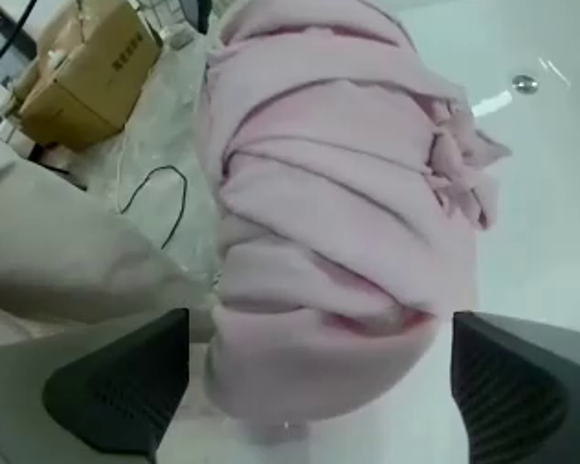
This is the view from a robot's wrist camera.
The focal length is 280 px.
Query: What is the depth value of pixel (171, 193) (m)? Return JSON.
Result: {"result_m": 1.078}
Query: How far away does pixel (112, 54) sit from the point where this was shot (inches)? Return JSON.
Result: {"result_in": 51.4}
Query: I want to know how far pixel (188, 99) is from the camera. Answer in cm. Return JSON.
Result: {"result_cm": 124.8}
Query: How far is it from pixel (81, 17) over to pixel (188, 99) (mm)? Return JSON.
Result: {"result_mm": 935}
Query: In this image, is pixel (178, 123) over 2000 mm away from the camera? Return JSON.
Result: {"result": false}
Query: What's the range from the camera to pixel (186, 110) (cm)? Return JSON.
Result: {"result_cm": 122.1}
